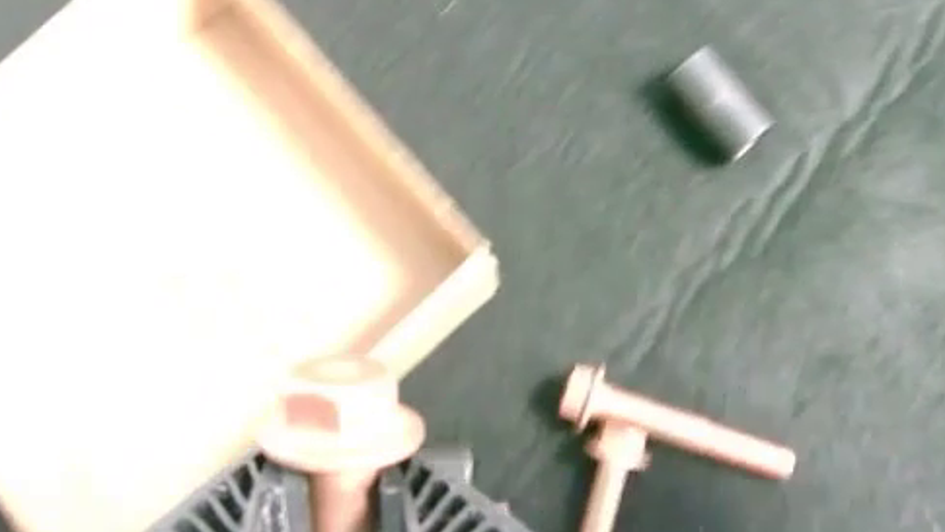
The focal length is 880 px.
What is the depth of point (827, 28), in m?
0.294
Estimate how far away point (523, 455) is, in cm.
28.5
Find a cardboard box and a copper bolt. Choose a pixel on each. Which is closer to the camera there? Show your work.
Cardboard box: pixel (164, 213), depth ~ 31.5 cm
Copper bolt: pixel (587, 402), depth ~ 28.0 cm
Compare the depths: 28.0 < 31.5
Answer: copper bolt
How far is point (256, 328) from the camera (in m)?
0.303
